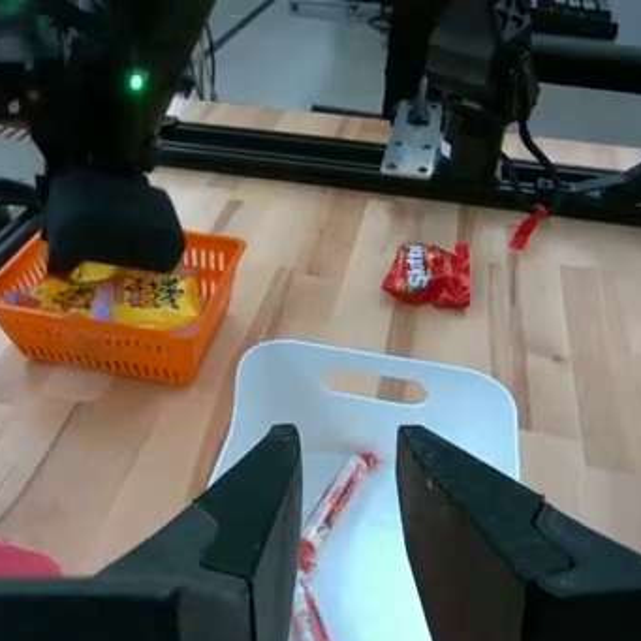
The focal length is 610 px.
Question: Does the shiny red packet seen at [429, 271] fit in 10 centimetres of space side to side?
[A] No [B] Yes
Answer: [B]

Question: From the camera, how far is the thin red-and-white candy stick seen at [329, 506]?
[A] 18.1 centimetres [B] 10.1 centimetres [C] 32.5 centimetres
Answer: [C]

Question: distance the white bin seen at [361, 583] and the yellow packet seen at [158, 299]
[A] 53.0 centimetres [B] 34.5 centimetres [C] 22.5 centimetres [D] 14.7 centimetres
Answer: [C]

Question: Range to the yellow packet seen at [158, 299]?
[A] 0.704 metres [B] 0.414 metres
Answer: [B]

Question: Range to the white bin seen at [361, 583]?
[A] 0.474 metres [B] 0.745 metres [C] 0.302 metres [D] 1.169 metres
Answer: [C]

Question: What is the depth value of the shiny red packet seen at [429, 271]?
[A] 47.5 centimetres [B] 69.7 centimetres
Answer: [A]

